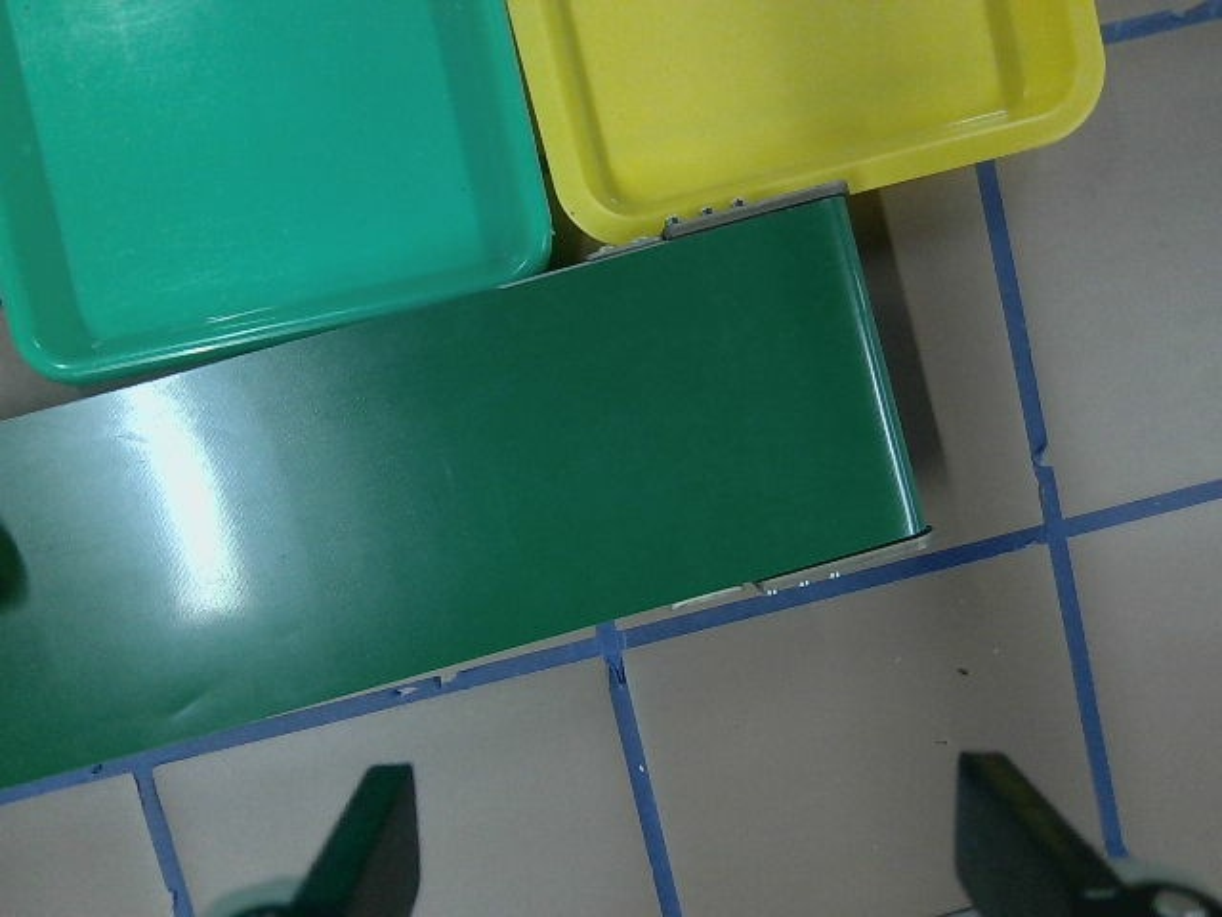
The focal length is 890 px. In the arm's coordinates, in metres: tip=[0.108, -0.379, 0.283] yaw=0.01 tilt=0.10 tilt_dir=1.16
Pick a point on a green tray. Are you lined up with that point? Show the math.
Green tray: pixel (298, 524)
Where the gripper would land: (624, 585)
Error right in the image ≈ -0.136 m
Error up in the image ≈ 0.029 m
Image right, in the arm's axes = (cos(yaw), sin(yaw)) = (cos(0.01), sin(0.01)) = (1.000, 0.010)
Image up, in the arm's axes = (-sin(yaw), cos(yaw)) = (-0.010, 1.000)
Move = error right × image right + error up × image up = -0.136 × (1.000, 0.010) + 0.029 × (-0.010, 1.000) = (-0.136, 0.028) m
Target = tip + move = (0.108, -0.379) + (-0.136, 0.028) = (-0.028, -0.351) m
Distance to move = √((-0.136)² + 0.028²) = 0.139 m
Lined up (within 0.02 m)? 0.139 ≥ 0.02, so no
